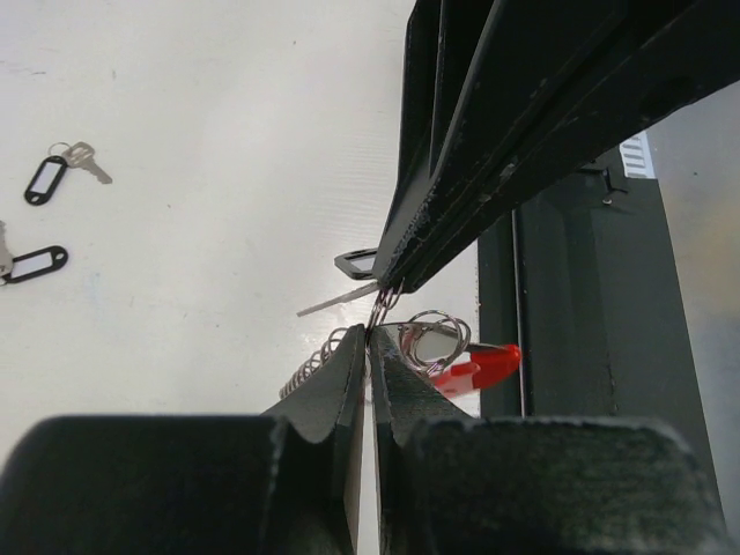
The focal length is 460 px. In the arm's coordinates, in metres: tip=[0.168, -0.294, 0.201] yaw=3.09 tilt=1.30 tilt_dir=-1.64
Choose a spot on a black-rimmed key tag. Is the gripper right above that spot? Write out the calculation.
Black-rimmed key tag: pixel (39, 191)
Where the gripper would land: (353, 416)
Offset right in the picture ≈ -0.262 m
Offset up in the picture ≈ 0.177 m
Picture right, in the arm's axes = (cos(yaw), sin(yaw)) = (cos(3.09), sin(3.09)) = (-0.999, 0.052)
Picture up, in the arm's axes = (-sin(yaw), cos(yaw)) = (-0.052, -0.999)
Move = offset right × picture right + offset up × picture up = -0.262 × (-0.999, 0.052) + 0.177 × (-0.052, -0.999) = (0.253, -0.190) m
Target = tip + move = (0.168, -0.294) + (0.253, -0.190) = (0.421, -0.484) m
Distance to move = √(0.253² + (-0.190)²) = 0.316 m
Lined up (within 0.02 m)? 0.316 ≥ 0.02, so no
